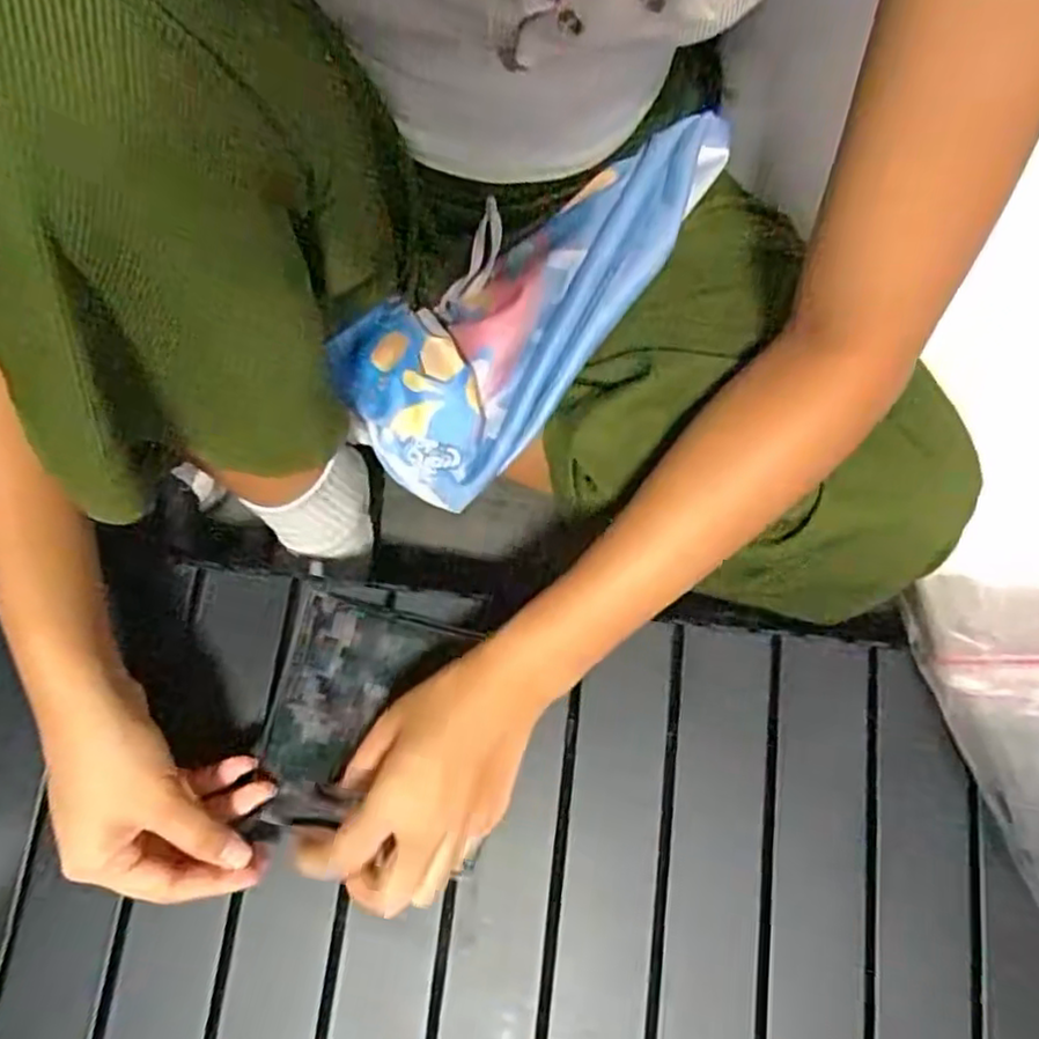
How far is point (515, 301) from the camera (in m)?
0.440
